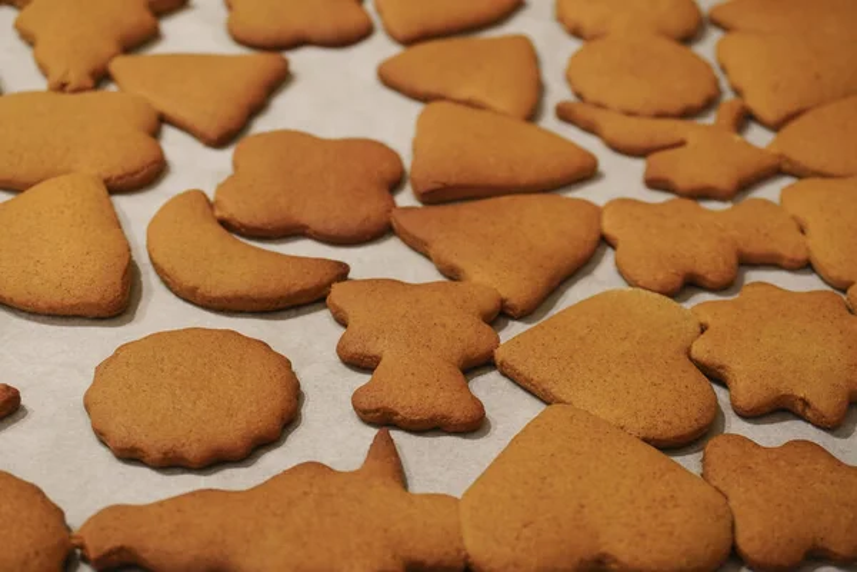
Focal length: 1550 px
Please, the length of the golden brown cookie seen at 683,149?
7.8 centimetres
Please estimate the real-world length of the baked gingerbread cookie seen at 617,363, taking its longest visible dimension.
6.3 centimetres
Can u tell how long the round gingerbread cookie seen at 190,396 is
6.1 centimetres
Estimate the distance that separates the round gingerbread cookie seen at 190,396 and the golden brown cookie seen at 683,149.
20.1 centimetres
